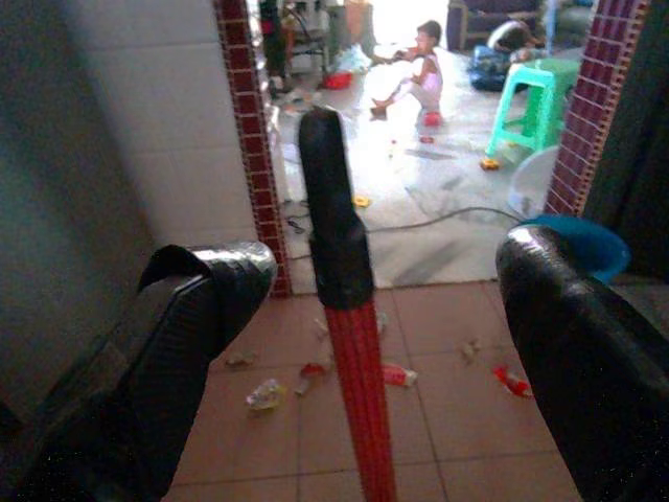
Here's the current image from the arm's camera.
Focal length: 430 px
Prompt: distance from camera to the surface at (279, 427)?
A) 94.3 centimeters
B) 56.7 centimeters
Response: A

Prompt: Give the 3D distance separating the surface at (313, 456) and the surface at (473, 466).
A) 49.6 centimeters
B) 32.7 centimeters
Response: B

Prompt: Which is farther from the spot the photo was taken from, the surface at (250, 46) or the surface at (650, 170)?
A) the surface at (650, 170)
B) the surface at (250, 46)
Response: A

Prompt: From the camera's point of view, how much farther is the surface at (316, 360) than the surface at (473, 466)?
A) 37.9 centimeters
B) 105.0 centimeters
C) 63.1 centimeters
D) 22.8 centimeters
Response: D

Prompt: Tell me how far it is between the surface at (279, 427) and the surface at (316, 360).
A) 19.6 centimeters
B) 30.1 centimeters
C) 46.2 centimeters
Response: A

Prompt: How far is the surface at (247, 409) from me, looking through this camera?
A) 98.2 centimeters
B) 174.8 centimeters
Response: A

